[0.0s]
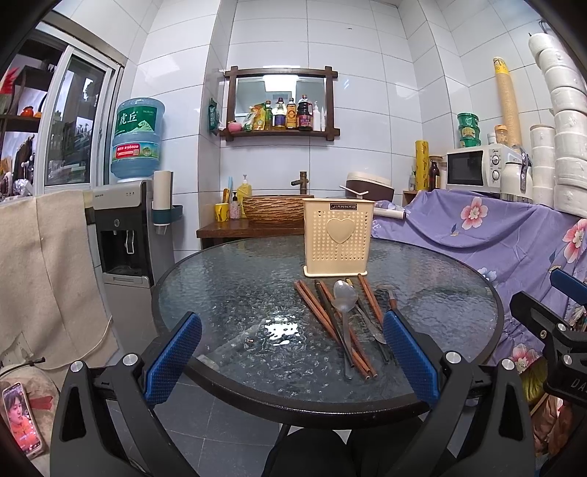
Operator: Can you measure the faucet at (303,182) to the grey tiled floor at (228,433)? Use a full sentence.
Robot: The faucet at (303,182) and the grey tiled floor at (228,433) are 136.6 cm apart.
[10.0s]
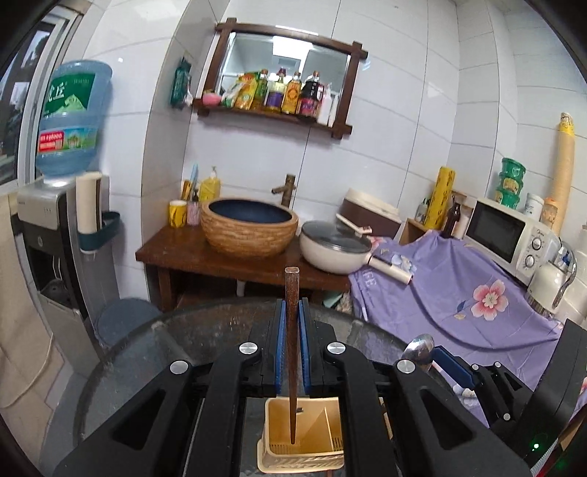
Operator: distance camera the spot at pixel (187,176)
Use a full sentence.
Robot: The camera is separated from the spot at pixel (187,176) by 100.9 cm.
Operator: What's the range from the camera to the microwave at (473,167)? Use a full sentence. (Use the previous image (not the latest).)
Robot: Relative to the camera, the microwave at (473,167) sits at a depth of 83.8 cm.
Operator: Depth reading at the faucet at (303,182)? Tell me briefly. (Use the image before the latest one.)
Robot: The faucet at (303,182) is at a depth of 134.3 cm.
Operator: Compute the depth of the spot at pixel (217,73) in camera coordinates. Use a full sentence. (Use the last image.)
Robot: The spot at pixel (217,73) has a depth from the camera of 79.6 cm.
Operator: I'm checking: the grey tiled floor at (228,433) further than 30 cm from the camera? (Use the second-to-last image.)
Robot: yes
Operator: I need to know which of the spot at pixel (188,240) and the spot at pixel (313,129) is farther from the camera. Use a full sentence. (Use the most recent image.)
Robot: Of the spot at pixel (188,240) and the spot at pixel (313,129), the one sitting further away is the spot at pixel (313,129).
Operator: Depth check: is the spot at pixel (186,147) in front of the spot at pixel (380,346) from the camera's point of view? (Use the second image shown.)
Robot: no
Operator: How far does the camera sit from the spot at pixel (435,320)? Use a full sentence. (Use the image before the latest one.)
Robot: The distance between the lens and the spot at pixel (435,320) is 27.6 cm.
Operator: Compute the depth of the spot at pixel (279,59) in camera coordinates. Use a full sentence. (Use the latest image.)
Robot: The camera is separated from the spot at pixel (279,59) by 82.7 cm.
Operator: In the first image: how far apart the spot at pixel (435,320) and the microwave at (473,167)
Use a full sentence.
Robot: A straight line from the spot at pixel (435,320) to the microwave at (473,167) would be 106.1 cm long.
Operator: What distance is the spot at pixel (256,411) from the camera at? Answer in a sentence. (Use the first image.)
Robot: The distance between the camera and the spot at pixel (256,411) comes out to 16.2 cm.
